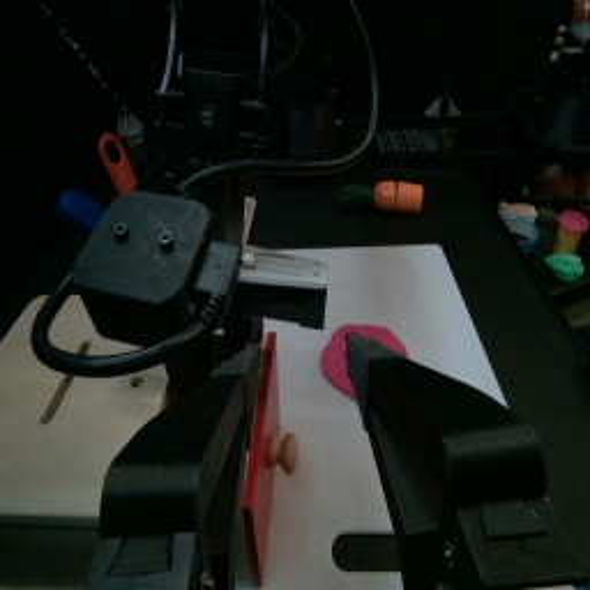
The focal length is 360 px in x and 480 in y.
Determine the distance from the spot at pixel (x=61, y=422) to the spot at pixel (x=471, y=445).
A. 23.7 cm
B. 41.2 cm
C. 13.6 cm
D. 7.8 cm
A. 23.7 cm
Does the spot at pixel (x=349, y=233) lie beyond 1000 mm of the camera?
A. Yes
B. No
B. No
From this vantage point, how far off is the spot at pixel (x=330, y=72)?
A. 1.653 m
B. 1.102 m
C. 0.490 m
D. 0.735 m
D. 0.735 m
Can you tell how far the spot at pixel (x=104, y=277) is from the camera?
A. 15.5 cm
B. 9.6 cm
A. 15.5 cm
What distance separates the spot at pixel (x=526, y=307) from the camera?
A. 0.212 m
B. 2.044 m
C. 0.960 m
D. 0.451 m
D. 0.451 m
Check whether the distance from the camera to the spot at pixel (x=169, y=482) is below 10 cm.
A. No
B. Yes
B. Yes
